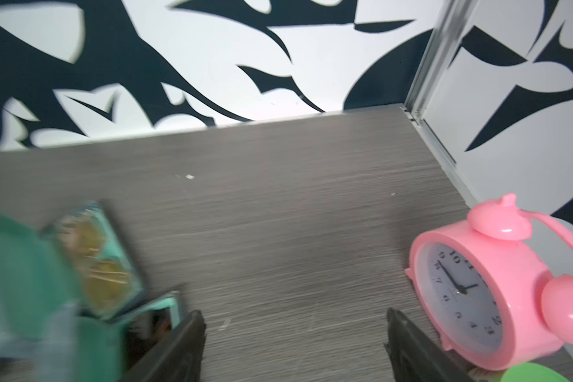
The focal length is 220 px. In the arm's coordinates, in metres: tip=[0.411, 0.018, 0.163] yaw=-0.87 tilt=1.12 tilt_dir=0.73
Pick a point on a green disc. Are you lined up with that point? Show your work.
Green disc: at (529, 376)
Where the gripper would land if it went straight down: (314, 351)
Error right in the image ≈ 0.158 m
Error up in the image ≈ -0.018 m
Image right, in the arm's axes = (cos(yaw), sin(yaw)) = (cos(-0.87), sin(-0.87)) = (0.645, -0.764)
Image up, in the arm's axes = (-sin(yaw), cos(yaw)) = (0.764, 0.645)
Move = error right × image right + error up × image up = 0.158 × (0.645, -0.764) + (-0.018) × (0.764, 0.645) = (0.088, -0.132) m
Goal = tip + move = (0.411, 0.018) + (0.088, -0.132) = (0.499, -0.114) m
Length of the move = √(0.088² + (-0.132)²) = 0.159 m
Lined up (within 0.02 m)? 0.159 ≥ 0.02, so no
